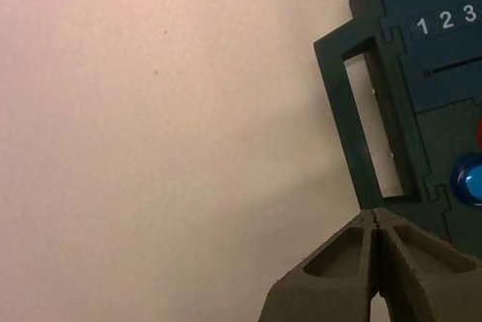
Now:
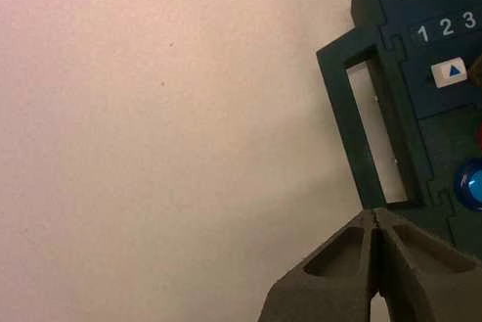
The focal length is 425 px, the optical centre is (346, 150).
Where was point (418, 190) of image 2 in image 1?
[415, 185]
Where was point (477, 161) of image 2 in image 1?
[475, 157]
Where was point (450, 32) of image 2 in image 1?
[450, 25]
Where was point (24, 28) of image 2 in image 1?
[14, 13]
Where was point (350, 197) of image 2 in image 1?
[346, 190]
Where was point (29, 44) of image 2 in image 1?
[19, 29]
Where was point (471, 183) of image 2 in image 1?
[468, 179]
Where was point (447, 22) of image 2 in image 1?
[447, 14]
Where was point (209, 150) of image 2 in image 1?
[203, 141]
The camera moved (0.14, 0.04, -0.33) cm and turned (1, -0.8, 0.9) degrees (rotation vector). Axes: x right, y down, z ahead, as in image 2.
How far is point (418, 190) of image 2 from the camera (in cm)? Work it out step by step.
Same point in image 1: (415, 185)
Lens distortion: small
Without the rotation = (415, 185) rotated by (-1, 0.8, -0.9) degrees = (422, 191)
Shift in x = 422 − 418 = 4 px, too small to triangulate
Estimated depth ≈ 26.2 cm
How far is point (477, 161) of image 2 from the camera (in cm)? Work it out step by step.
Same point in image 1: (475, 157)
Lens distortion: small
Without the rotation = (475, 157) rotated by (-1, 0.8, -0.9) degrees = (482, 162)
Shift in x = 482 − 477 = 5 px, too small to triangulate
Estimated depth ≈ 25.8 cm
